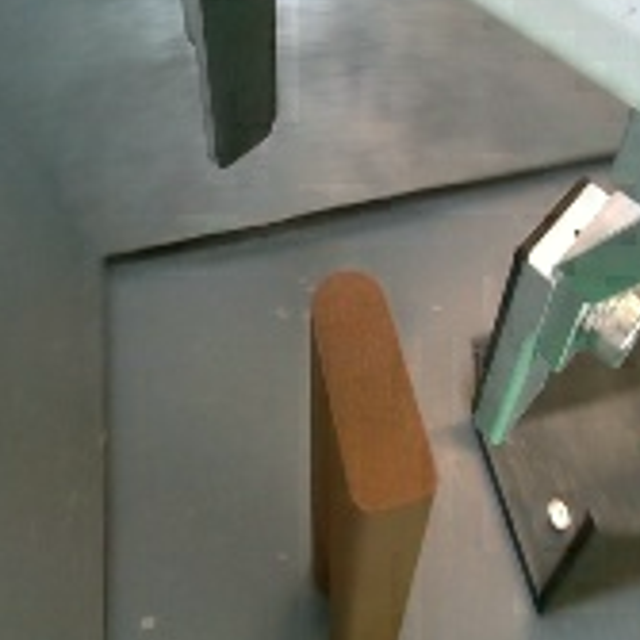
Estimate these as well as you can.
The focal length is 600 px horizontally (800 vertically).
farther from camera (the point at [365, 293] vs the point at [365, 197]) = The point at [365, 197]
Euclidean the point at [358, 354]–the point at [396, 109] = 27.0 cm
larger camera distance the point at [358, 354] or the point at [124, 44] = The point at [124, 44]
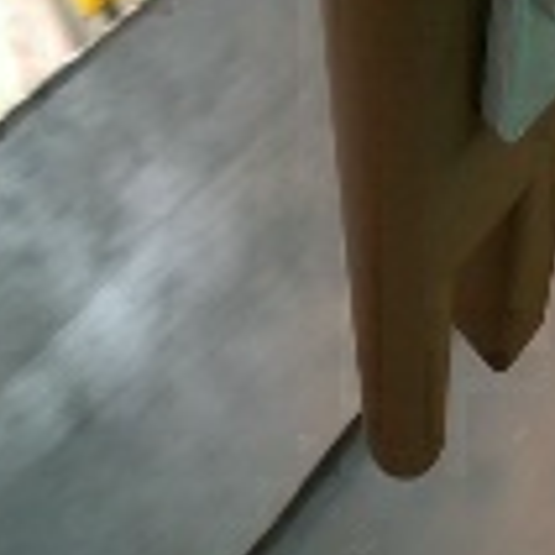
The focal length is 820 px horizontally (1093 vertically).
farther from camera (the point at [91, 316] vs the point at [421, 416]) = The point at [91, 316]
Euclidean the point at [342, 515]–the point at [2, 232] = 19.4 cm
larger camera distance the point at [18, 128] or the point at [390, 411] = The point at [18, 128]
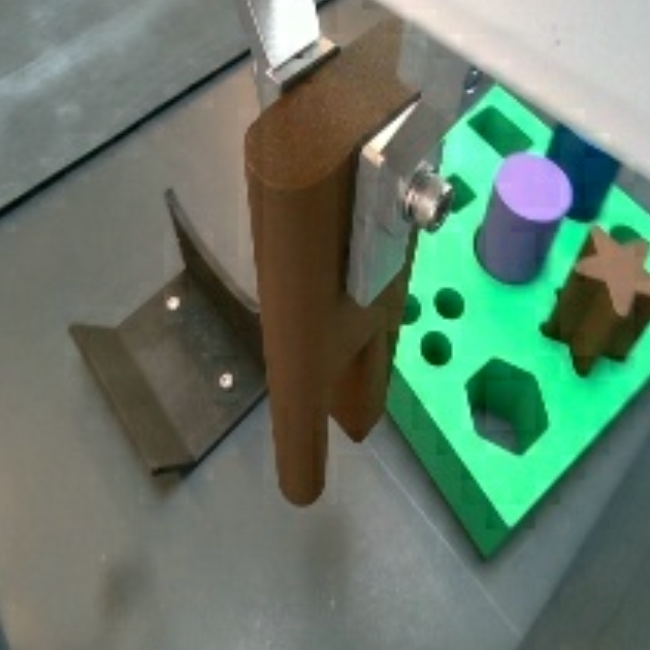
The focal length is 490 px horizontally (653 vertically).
farther from camera (the point at [577, 332] vs the point at [116, 215]) = The point at [116, 215]
Euclidean the point at [329, 190]–the point at [577, 332] = 26.5 cm
larger camera distance the point at [4, 57] or the point at [326, 7] = The point at [326, 7]
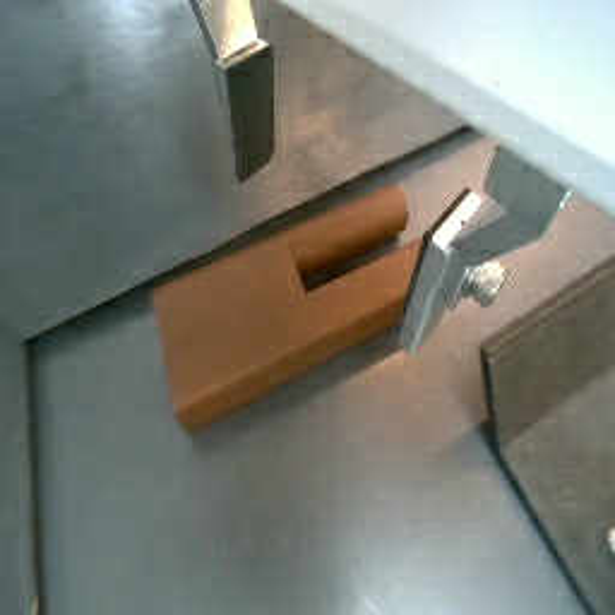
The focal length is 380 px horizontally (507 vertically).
farther from camera (the point at [73, 22] vs the point at [594, 584]) = The point at [73, 22]
Euclidean the point at [73, 22]–the point at [174, 138] = 6.5 cm
larger camera distance the point at [80, 368] or the point at [306, 190] = The point at [306, 190]
